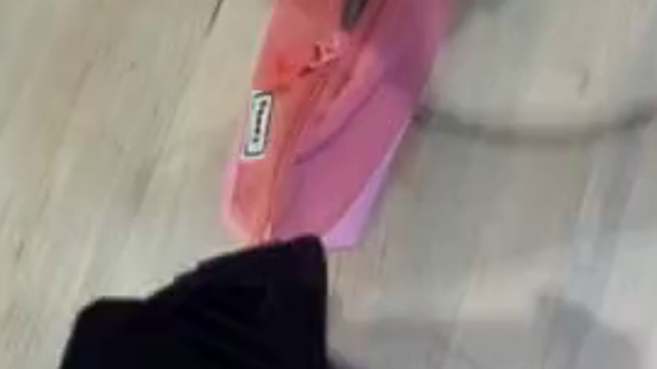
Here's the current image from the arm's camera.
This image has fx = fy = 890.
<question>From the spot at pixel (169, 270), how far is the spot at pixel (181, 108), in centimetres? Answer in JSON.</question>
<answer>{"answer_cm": 9.2}</answer>
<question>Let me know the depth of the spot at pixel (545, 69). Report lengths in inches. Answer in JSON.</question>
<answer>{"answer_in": 19.5}</answer>
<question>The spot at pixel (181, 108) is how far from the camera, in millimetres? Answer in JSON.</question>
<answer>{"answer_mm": 501}</answer>
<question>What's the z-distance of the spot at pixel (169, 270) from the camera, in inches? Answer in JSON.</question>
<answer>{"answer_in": 18.9}</answer>
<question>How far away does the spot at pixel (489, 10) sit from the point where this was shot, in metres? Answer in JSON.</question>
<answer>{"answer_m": 0.505}</answer>
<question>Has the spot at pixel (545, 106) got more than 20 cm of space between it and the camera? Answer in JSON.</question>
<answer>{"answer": true}</answer>
